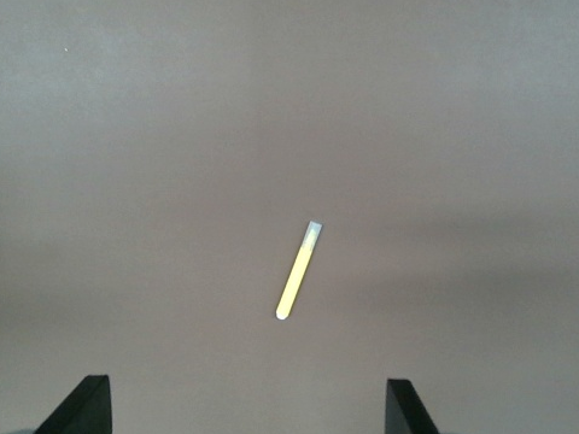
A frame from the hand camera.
viewer distance to the point at [360, 28]: 52.9 centimeters
the point at [512, 89] to the point at [360, 28] dist: 19.3 centimeters
deeper object, the point at [512, 89] vs the point at [298, 409]: the point at [298, 409]
camera range to the point at [319, 289]: 59.4 centimeters
direct distance the point at [320, 375]–the point at [319, 289]: 12.1 centimeters
the point at [335, 315] z-depth: 60.2 centimeters
